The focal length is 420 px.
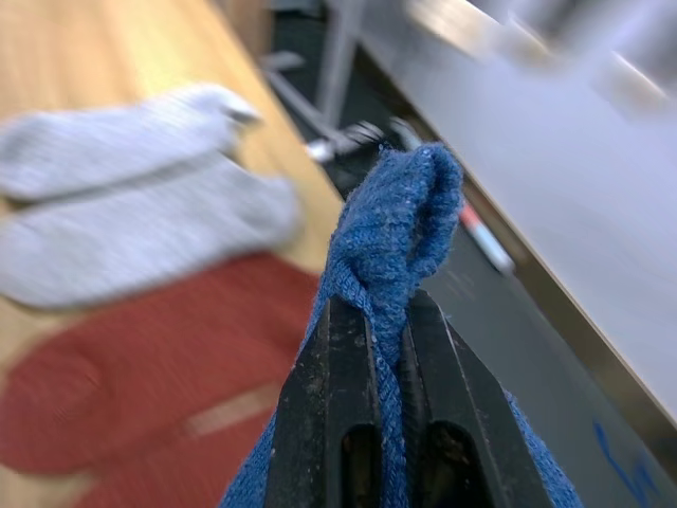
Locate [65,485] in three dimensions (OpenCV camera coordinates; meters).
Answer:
(-0.125, 0.106, 0.185)

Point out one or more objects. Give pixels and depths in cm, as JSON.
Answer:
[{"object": "blue sock", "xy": [400, 206], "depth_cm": 8.4}]

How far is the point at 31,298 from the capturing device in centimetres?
21.9

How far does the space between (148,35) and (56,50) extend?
0.273 ft

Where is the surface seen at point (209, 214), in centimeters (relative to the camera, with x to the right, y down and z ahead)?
(-8.7, -2.5, 27.4)

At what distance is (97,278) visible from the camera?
0.754 ft

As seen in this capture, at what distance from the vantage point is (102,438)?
0.633 ft

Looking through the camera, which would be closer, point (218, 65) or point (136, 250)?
point (136, 250)

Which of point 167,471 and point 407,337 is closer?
point 407,337

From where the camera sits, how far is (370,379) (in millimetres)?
62

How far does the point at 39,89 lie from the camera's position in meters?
0.333

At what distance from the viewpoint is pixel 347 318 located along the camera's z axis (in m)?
0.075

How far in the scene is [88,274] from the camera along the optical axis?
23.0 cm

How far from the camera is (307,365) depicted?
69mm

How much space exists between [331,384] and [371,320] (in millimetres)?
17

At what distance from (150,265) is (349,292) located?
198 mm

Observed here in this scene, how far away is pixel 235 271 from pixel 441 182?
0.640 feet

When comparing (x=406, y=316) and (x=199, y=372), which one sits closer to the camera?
(x=406, y=316)
